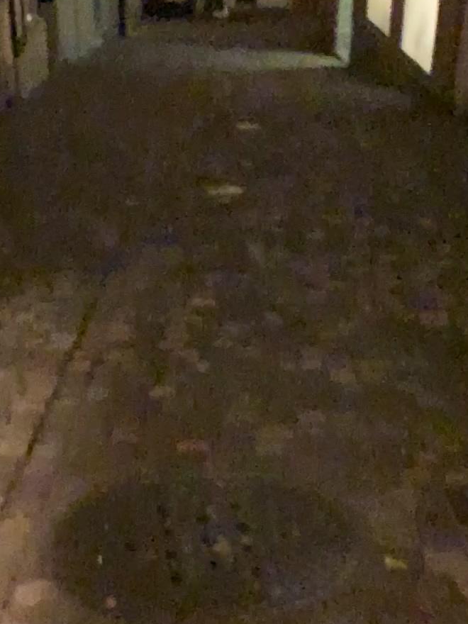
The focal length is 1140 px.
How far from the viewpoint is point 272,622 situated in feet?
7.25

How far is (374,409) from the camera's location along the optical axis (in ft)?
10.5

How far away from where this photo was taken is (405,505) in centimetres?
268

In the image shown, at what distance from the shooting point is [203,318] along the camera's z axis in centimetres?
391

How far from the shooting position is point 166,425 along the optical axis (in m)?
3.11

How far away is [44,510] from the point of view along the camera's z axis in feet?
8.69

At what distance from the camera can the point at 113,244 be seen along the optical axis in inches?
187

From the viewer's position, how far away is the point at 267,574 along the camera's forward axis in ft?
7.85
